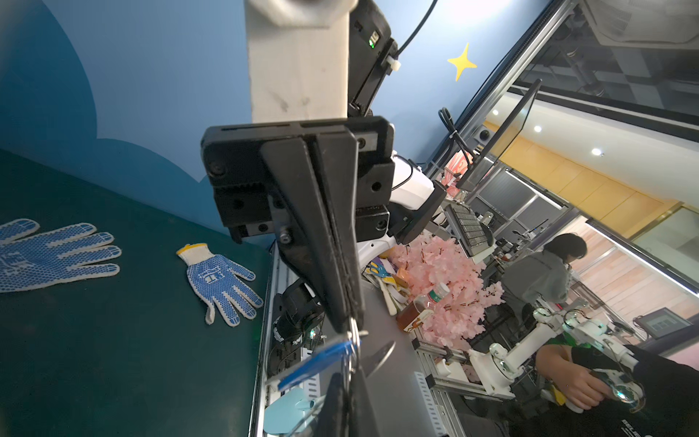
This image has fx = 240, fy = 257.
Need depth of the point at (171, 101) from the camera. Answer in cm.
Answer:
53.4
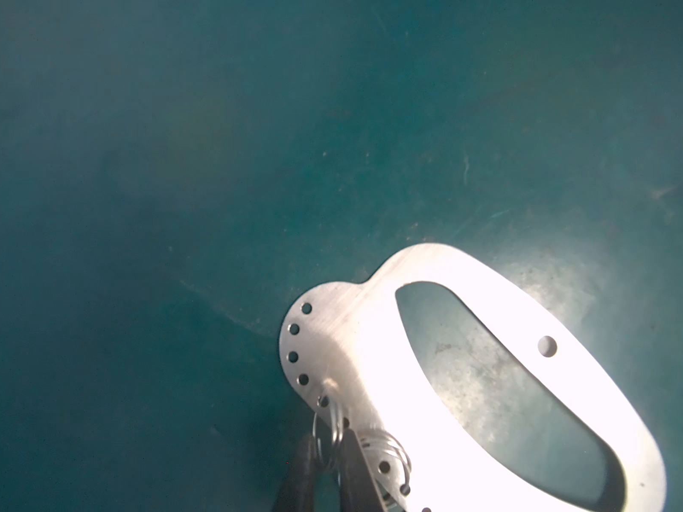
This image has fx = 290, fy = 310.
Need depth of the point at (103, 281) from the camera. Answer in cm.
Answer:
10.3
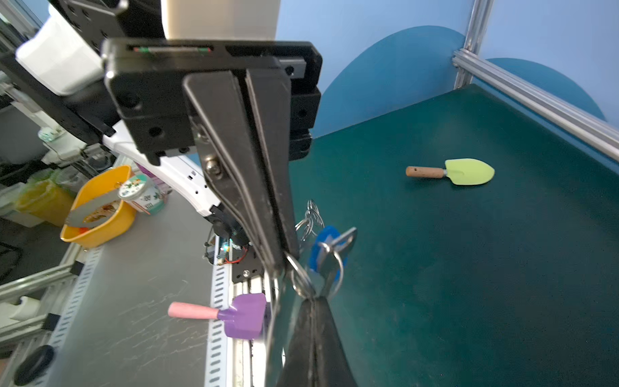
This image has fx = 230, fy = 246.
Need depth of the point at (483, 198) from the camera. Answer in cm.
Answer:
48.3
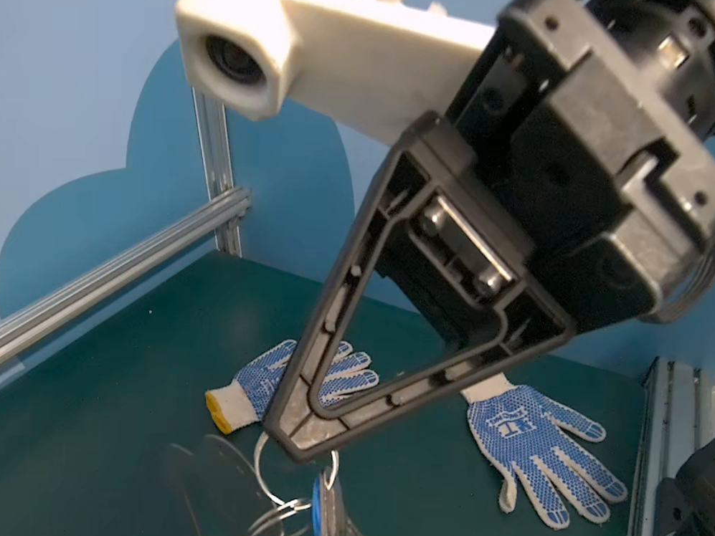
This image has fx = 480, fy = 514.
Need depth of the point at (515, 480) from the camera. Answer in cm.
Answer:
48.5
